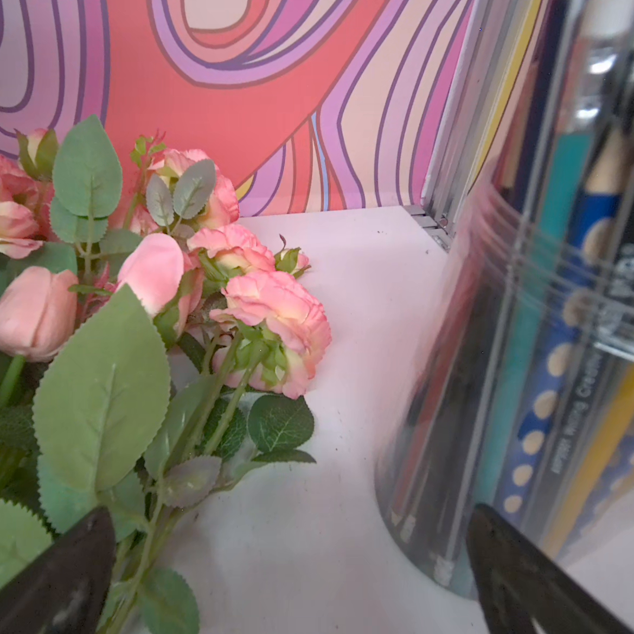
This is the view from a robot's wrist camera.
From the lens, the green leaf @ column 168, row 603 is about 14 cm away.
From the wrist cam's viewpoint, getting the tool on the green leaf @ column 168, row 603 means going down.
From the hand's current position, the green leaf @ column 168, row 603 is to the left.
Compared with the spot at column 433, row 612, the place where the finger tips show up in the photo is higher.
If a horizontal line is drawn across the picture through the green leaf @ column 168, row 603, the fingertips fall above it.
